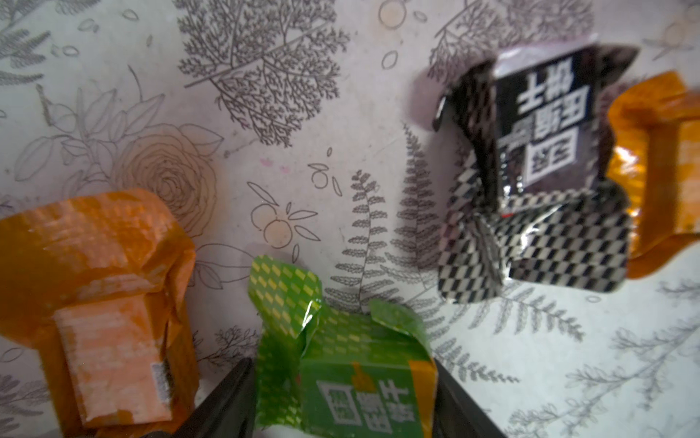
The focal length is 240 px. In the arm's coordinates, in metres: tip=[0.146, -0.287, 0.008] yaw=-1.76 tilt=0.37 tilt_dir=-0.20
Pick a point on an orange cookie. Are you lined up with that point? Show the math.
Orange cookie: pixel (94, 303)
Spot straight below the gripper: (341, 366)
Error right in the picture ~ -0.077 m
Error up in the picture ~ 0.030 m
Picture right, in the arm's axes = (cos(yaw), sin(yaw)) = (cos(-1.76), sin(-1.76)) = (-0.188, -0.982)
Picture up, in the arm's axes = (-sin(yaw), cos(yaw)) = (0.982, -0.188)
Move = error right * picture right + error up * picture up = -0.077 * (-0.188, -0.982) + 0.030 * (0.982, -0.188) = (0.044, 0.070) m
Goal = tip + move = (0.146, -0.287) + (0.044, 0.070) = (0.190, -0.217) m
Length of the move = sqrt(0.044**2 + 0.070**2) = 0.083 m
Lined up (within 0.02 m)? 0.083 >= 0.02, so no
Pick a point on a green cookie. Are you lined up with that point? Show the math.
Green cookie: pixel (352, 341)
Spot straight below the gripper: (341, 366)
Error right in the picture ~ 0.003 m
Error up in the picture ~ 0.018 m
Picture right, in the arm's axes = (cos(yaw), sin(yaw)) = (cos(-1.76), sin(-1.76)) = (-0.188, -0.982)
Picture up, in the arm's axes = (-sin(yaw), cos(yaw)) = (0.982, -0.188)
Move = error right * picture right + error up * picture up = 0.003 * (-0.188, -0.982) + 0.018 * (0.982, -0.188) = (0.017, -0.006) m
Goal = tip + move = (0.146, -0.287) + (0.017, -0.006) = (0.163, -0.293) m
Length of the move = sqrt(0.017**2 + (-0.006)**2) = 0.018 m
Lined up (within 0.02 m)? 0.018 < 0.02, so yes
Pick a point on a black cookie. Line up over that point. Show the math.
Black cookie: pixel (538, 170)
Spot straight below the gripper: (341, 366)
Error right in the picture ~ 0.057 m
Error up in the picture ~ 0.067 m
Picture right, in the arm's axes = (cos(yaw), sin(yaw)) = (cos(-1.76), sin(-1.76)) = (-0.188, -0.982)
Picture up, in the arm's axes = (-sin(yaw), cos(yaw)) = (0.982, -0.188)
Move = error right * picture right + error up * picture up = 0.057 * (-0.188, -0.982) + 0.067 * (0.982, -0.188) = (0.055, -0.069) m
Goal = tip + move = (0.146, -0.287) + (0.055, -0.069) = (0.201, -0.356) m
Length of the move = sqrt(0.055**2 + (-0.069)**2) = 0.088 m
Lined up before moving (within 0.02 m)? 0.088 >= 0.02, so no
